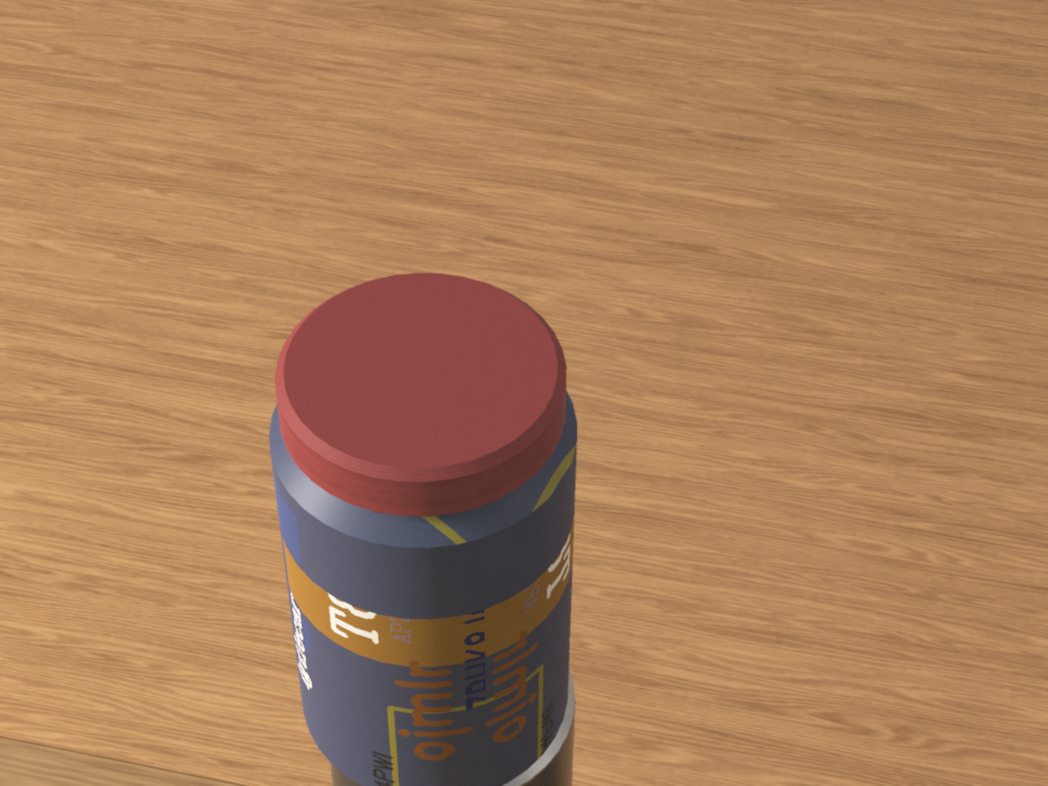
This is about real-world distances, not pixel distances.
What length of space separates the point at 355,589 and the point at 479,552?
0.031 meters

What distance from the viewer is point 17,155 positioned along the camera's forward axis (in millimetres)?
2018

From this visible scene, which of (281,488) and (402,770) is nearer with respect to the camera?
(281,488)

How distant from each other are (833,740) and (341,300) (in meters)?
1.160

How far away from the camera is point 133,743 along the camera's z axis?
60.50 inches

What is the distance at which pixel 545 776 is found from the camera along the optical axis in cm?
52.2

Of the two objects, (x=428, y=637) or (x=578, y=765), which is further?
(x=578, y=765)

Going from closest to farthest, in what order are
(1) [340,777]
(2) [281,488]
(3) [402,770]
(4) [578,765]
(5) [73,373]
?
(2) [281,488] < (3) [402,770] < (1) [340,777] < (4) [578,765] < (5) [73,373]

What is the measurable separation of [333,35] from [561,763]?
1.711 m

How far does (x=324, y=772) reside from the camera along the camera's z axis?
152.0 cm

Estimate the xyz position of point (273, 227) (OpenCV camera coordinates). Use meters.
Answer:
(-0.240, -0.159, 1.945)

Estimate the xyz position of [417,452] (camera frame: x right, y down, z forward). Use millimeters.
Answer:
(-22, 12, 421)

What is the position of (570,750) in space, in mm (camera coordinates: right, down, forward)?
(12, 95, 538)

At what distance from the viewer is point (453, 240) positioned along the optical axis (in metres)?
1.933

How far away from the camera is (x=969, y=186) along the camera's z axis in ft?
6.537

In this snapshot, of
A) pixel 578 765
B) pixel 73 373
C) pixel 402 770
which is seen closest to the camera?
pixel 402 770

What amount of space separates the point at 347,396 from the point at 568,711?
0.137m

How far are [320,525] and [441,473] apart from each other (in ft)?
0.111

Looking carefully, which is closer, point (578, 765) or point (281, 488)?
point (281, 488)

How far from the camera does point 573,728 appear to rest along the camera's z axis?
1.757 ft

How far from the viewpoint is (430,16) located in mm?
2184

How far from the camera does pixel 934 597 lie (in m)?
1.638
